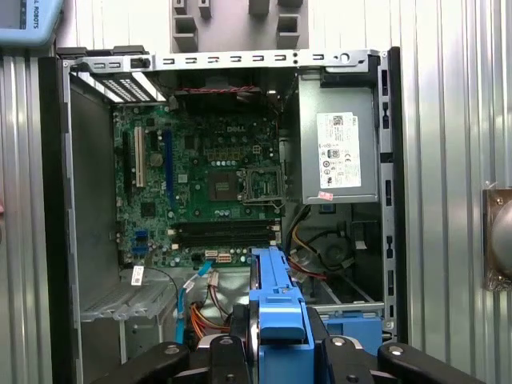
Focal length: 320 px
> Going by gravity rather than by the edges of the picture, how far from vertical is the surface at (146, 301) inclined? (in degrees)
2
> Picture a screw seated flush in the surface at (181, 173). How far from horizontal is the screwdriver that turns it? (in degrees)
89
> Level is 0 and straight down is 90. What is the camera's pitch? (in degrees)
89
